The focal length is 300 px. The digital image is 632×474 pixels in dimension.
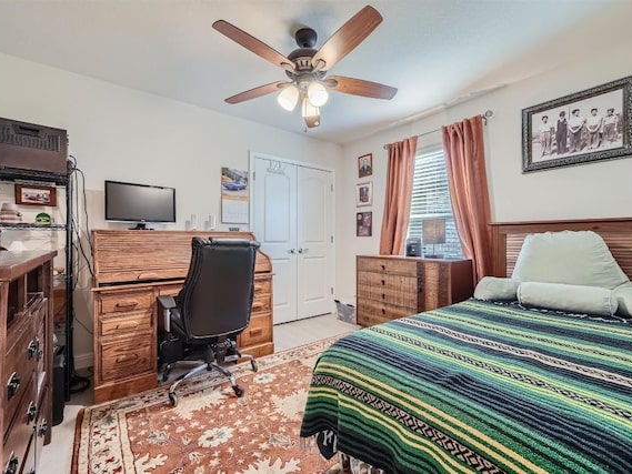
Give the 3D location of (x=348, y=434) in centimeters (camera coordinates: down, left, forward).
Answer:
(72, -12, 108)

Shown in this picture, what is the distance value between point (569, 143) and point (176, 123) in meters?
3.55

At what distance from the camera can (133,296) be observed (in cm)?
213

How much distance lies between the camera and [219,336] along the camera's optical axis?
2.09 metres

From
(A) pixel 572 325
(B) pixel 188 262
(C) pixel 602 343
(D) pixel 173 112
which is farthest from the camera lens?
(D) pixel 173 112

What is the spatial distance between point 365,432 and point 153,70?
115 inches

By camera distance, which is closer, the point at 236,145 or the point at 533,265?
the point at 533,265

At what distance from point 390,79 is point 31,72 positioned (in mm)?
2936

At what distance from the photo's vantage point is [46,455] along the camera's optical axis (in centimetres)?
150

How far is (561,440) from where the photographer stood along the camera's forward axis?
70 cm

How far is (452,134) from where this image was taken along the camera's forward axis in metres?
3.10

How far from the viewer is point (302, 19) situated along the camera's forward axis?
6.09ft

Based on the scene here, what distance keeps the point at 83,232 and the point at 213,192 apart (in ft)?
4.07

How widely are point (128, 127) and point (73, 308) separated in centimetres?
168

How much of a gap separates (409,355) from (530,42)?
7.81 feet

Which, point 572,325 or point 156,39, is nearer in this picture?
point 572,325

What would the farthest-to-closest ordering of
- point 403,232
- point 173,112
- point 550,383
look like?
point 403,232 > point 173,112 > point 550,383

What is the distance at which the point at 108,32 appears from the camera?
1.96 m

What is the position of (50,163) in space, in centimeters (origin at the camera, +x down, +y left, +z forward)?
(-51, 186, 203)

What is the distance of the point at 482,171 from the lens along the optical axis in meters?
2.92

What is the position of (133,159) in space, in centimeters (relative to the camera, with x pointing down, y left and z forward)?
(-73, 172, 275)

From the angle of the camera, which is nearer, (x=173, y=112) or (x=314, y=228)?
(x=173, y=112)

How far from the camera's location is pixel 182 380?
211 centimetres
